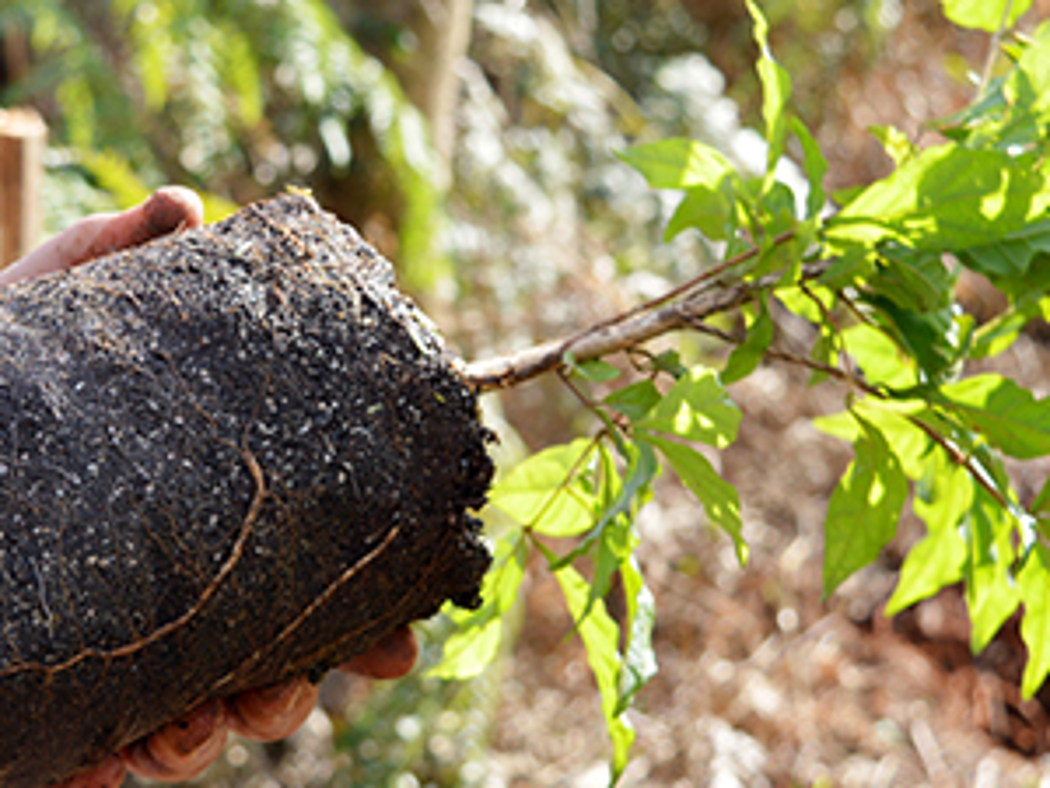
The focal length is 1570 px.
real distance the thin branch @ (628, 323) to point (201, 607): 139 mm
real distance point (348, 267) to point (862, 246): 131 mm
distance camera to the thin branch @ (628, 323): 432 mm
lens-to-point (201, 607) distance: 385 mm
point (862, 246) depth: 390 mm
